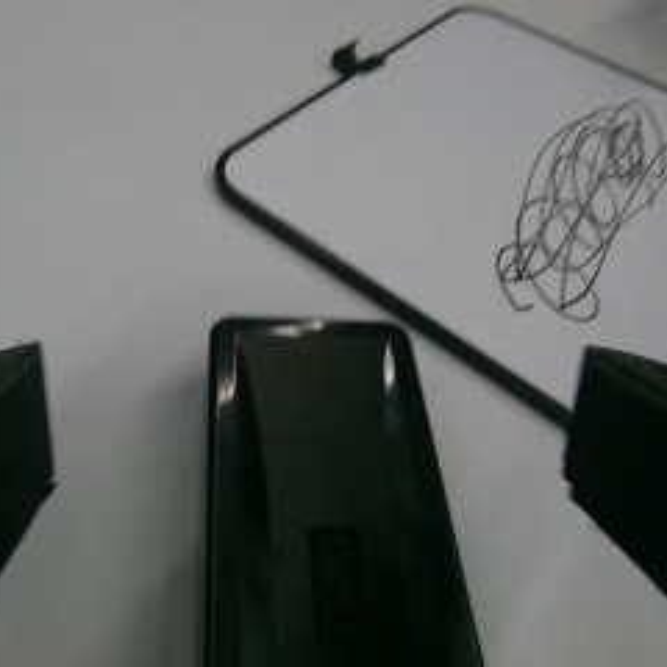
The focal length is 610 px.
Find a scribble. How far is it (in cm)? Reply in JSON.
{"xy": [604, 162], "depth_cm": 24.3}
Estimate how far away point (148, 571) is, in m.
0.138
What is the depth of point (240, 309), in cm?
18.5
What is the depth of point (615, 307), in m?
0.195
